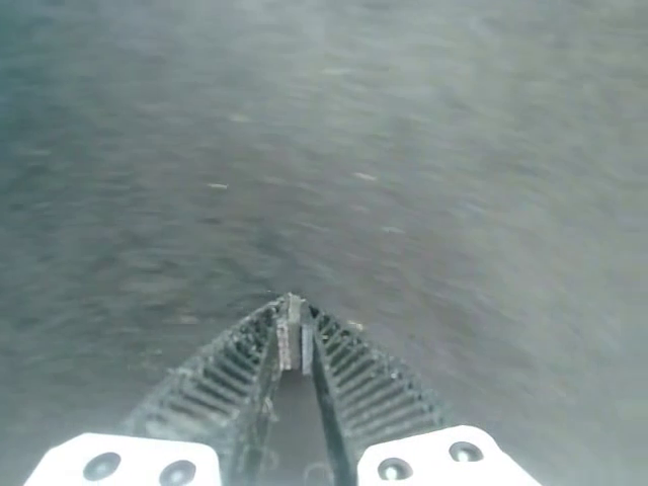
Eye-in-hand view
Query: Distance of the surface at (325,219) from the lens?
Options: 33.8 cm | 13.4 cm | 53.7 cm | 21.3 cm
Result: 13.4 cm
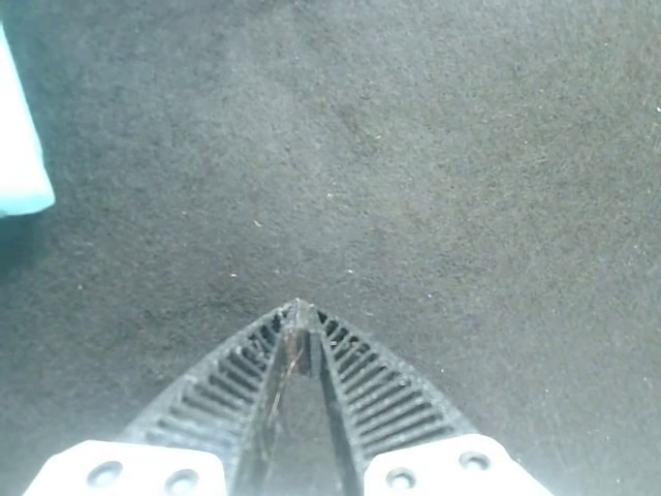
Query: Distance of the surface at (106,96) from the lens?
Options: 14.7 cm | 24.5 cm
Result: 14.7 cm
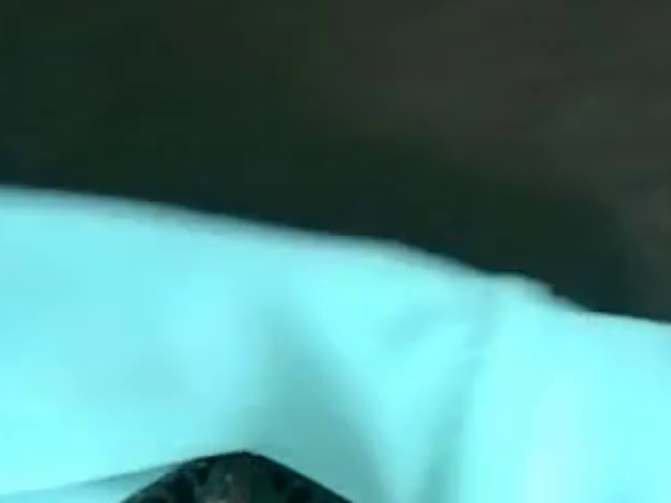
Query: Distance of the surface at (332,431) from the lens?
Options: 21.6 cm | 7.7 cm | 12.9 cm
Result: 12.9 cm
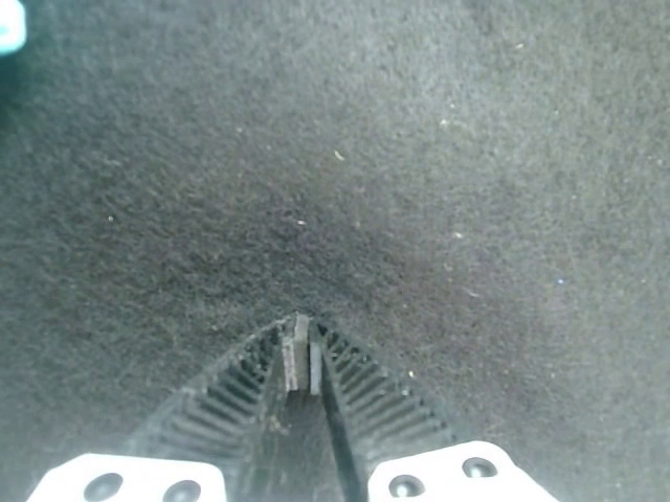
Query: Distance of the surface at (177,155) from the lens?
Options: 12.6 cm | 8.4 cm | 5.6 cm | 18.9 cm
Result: 12.6 cm
